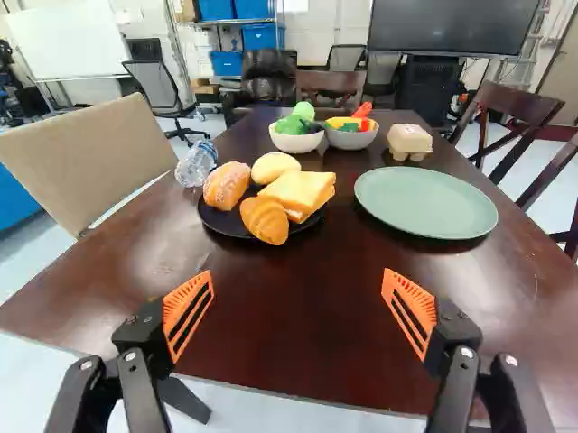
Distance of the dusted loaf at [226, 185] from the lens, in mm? Roughly 390 millimeters.
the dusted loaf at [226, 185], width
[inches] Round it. Roughly 3 inches.
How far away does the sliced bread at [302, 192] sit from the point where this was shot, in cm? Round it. Roughly 38 centimeters.
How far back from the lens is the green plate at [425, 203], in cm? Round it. Roughly 41 centimeters.
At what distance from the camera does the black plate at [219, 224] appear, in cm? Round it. Roughly 37 centimeters.
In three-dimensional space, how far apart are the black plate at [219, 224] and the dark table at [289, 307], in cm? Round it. Roughly 19 centimeters.
